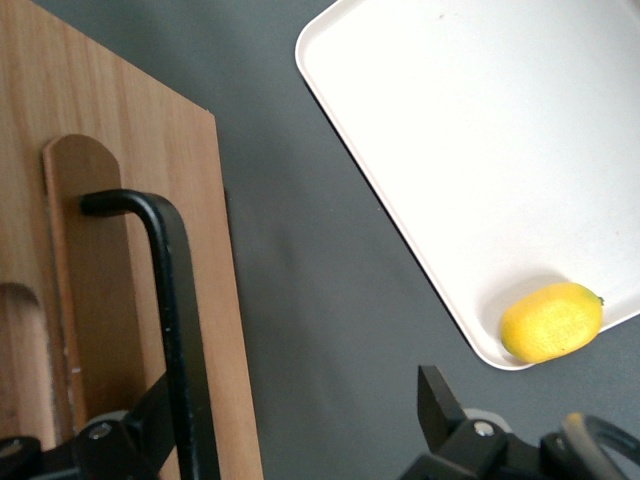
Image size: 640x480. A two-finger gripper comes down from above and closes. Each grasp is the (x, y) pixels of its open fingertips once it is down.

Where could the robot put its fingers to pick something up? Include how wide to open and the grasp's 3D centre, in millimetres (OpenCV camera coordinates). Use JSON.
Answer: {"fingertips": [[518, 272], [571, 363]], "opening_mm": 88, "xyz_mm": [189, 66, 328]}

